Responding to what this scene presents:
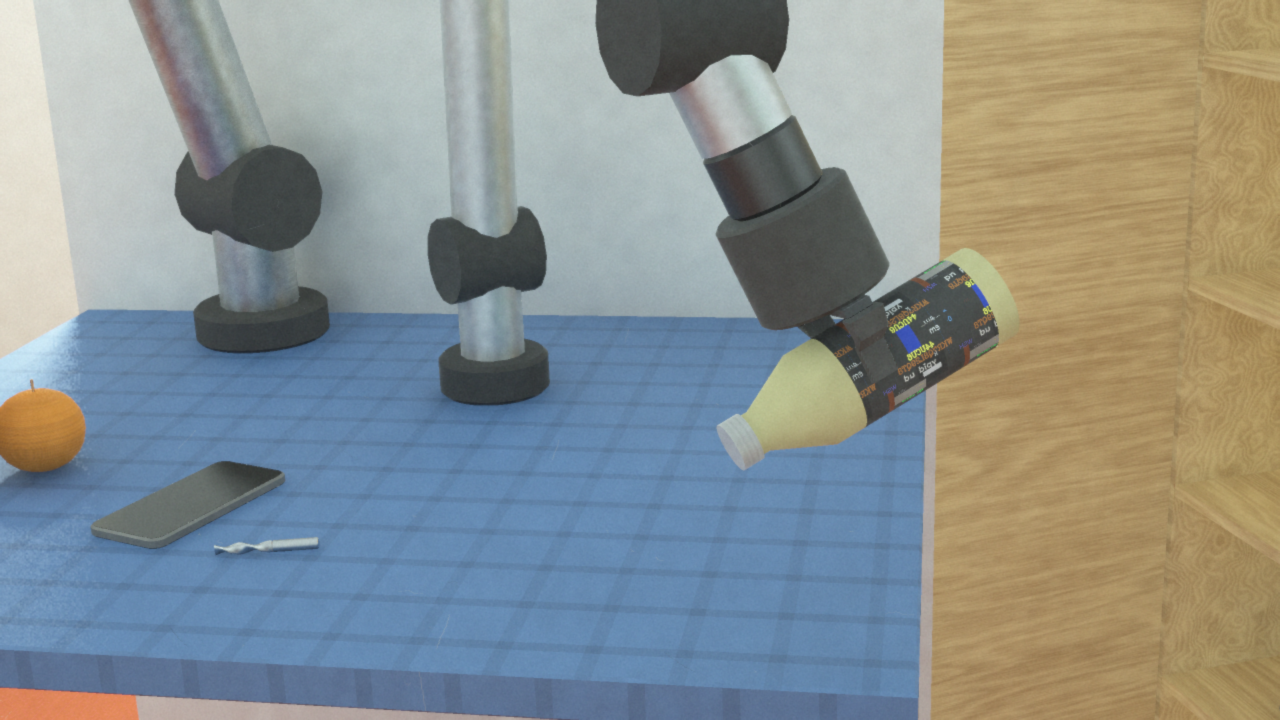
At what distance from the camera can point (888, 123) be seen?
1553 millimetres

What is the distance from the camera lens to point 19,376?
154.0 centimetres

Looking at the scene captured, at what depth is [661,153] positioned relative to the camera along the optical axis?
160.0cm

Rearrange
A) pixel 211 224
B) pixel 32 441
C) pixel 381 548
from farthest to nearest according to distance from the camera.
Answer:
pixel 211 224 > pixel 32 441 > pixel 381 548

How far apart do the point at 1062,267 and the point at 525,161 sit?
1.904ft

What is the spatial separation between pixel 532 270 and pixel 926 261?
417 millimetres

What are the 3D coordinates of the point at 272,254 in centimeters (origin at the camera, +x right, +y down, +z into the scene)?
(-35.8, -10.3, 158.7)

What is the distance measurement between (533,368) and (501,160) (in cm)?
18.2

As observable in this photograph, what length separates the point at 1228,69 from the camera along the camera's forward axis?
1670mm

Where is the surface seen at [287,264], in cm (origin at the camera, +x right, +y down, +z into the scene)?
(-34.7, -9.4, 160.4)

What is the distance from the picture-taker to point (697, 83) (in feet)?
2.889

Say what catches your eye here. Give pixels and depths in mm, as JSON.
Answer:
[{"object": "bottle", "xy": [837, 380], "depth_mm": 915}]

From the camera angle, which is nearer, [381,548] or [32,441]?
[381,548]

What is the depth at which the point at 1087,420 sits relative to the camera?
5.894 feet

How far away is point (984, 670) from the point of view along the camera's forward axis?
1.843m

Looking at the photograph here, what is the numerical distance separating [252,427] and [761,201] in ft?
2.097

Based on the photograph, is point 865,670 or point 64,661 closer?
point 865,670

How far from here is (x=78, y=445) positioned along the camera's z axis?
4.234 ft
